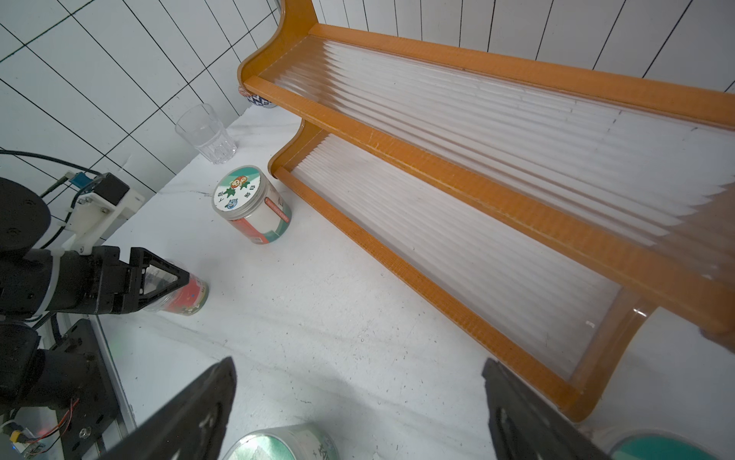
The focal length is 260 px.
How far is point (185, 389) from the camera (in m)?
0.08
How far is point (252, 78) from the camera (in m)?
0.36
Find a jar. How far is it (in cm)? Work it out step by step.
Location: (249, 202)
Opposite edges: (232, 226), (272, 186)
Apparent size = √((272 - 232)² + (226 - 186)²) = 57 px
True size ≈ 7.8 cm
Depth = focal length · true size / apparent size = 260 · 7.8 / 57 = 35.6 cm
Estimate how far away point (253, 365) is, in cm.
32.7
